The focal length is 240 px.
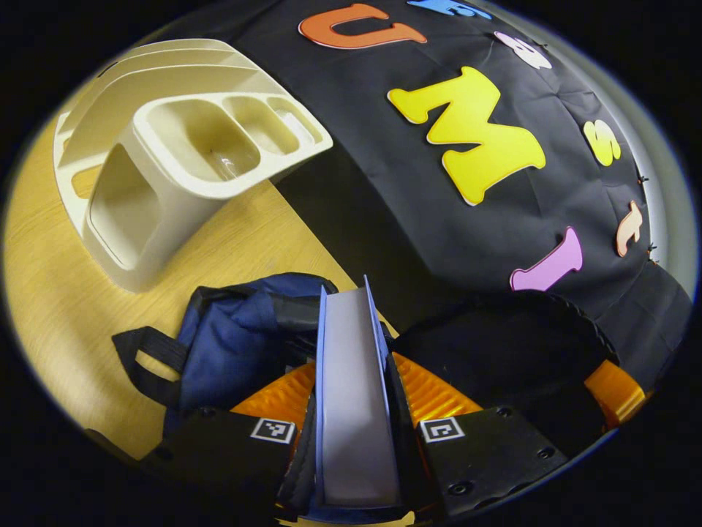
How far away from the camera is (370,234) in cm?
49.8

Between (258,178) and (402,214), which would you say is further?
(402,214)

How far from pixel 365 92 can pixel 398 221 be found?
1.109 ft

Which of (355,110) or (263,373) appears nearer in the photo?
(263,373)

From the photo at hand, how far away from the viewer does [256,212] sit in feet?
1.162

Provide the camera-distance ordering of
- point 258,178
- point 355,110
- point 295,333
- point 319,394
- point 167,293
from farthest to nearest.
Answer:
point 355,110 → point 295,333 → point 167,293 → point 258,178 → point 319,394

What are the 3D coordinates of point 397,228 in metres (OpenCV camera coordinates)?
(0.099, -0.086, 0.481)

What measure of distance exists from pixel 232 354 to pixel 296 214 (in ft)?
1.263

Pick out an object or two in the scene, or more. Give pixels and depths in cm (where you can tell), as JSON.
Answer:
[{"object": "cream bookshelf", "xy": [186, 146]}, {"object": "black strap", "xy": [142, 350]}, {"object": "thin book", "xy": [354, 424], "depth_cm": 8.1}, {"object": "wooden table", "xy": [62, 293]}, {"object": "navy schoolbag", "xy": [238, 344], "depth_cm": 17.0}]

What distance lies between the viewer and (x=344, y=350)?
12.4 cm

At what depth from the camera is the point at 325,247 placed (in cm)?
52.8

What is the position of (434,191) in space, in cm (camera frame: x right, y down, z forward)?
(17.9, -17.7, 45.4)

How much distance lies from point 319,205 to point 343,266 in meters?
0.172

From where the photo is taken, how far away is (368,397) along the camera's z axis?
0.094 metres

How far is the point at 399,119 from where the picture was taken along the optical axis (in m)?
0.390

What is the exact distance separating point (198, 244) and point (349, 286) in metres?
0.370

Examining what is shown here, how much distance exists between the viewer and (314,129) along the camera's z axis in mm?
223

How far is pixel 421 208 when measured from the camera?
467 mm
